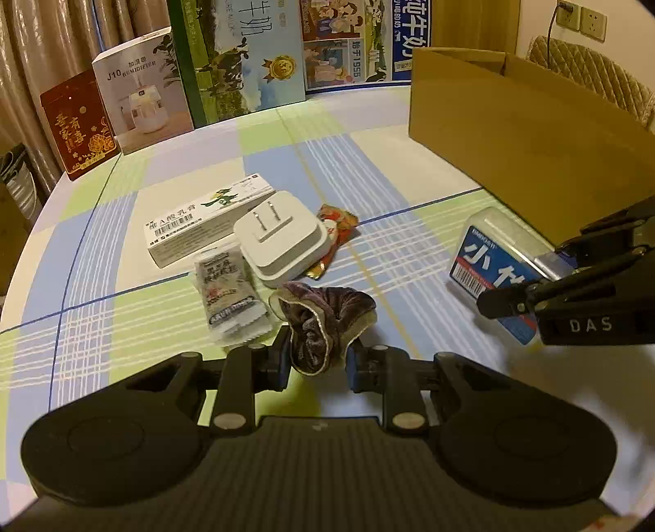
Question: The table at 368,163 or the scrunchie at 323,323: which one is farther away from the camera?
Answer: table

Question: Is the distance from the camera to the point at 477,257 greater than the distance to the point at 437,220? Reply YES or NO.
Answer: NO

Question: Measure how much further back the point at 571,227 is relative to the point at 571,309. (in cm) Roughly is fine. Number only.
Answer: 12

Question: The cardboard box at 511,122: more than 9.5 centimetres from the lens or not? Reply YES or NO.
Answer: YES

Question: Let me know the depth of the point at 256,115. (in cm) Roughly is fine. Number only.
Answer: 47

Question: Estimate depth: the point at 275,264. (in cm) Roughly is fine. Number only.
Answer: 22

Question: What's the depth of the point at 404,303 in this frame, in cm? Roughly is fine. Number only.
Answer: 21

